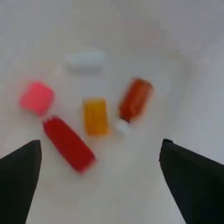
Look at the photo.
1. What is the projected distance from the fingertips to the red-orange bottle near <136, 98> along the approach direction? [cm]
28.9 cm.
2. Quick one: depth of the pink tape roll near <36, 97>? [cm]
40.3 cm.
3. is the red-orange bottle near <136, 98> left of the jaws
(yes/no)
No.
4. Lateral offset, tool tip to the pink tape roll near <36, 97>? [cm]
Left: 10.4 cm.
